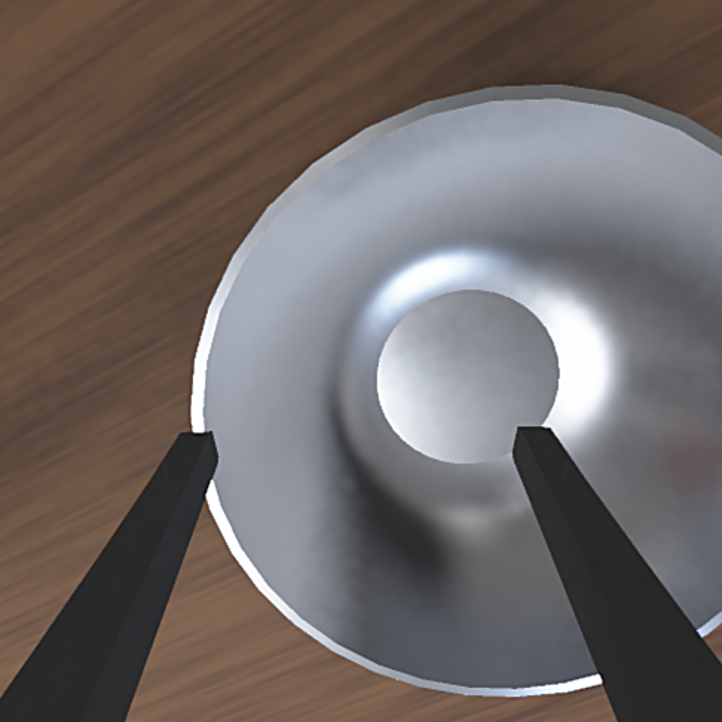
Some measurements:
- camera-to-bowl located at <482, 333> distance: 7 in
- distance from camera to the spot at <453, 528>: 7 in
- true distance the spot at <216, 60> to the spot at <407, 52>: 3 in
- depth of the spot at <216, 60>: 6 in
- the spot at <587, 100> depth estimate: 4 in
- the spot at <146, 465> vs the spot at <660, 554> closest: The spot at <660, 554>
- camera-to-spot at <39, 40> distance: 6 in
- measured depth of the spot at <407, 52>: 6 in
